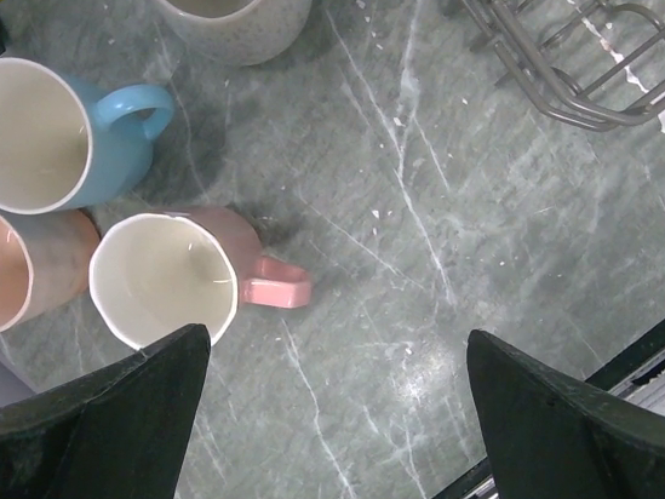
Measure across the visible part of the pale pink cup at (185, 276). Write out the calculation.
True span ≈ 12.4 cm
Edges: (91, 281), (304, 271)
Span in the image = √((304 − 91)² + (281 − 271)²) = 213 px
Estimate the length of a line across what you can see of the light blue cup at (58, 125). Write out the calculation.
True span ≈ 7.6 cm
Edges: (41, 211), (69, 76)
Span in the image = √((69 − 41)² + (211 − 76)²) = 138 px
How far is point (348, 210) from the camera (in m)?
0.355
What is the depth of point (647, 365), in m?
0.373
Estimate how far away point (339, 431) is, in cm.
39.7
